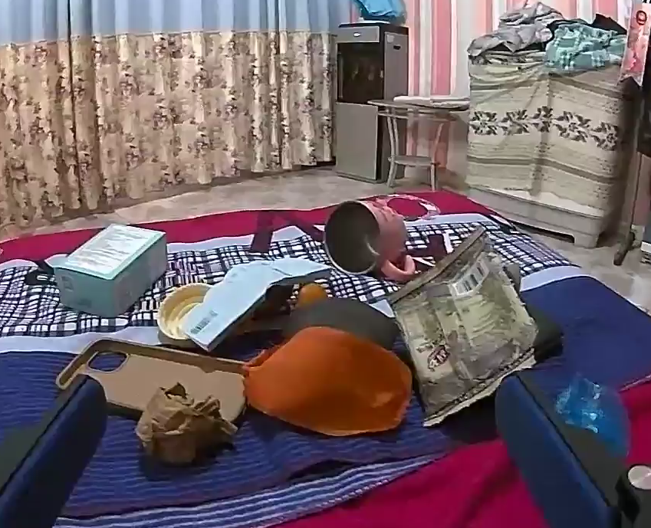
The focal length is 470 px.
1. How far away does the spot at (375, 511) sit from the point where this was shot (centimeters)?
Looks like 23.4 cm.
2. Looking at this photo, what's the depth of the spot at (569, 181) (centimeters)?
Maybe 194.0 cm.
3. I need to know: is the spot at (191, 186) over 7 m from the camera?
No
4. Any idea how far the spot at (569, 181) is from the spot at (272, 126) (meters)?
Around 1.835 m.
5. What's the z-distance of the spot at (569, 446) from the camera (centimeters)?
7.4 cm.
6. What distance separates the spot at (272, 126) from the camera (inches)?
Roughly 115.7 in from the viewpoint.
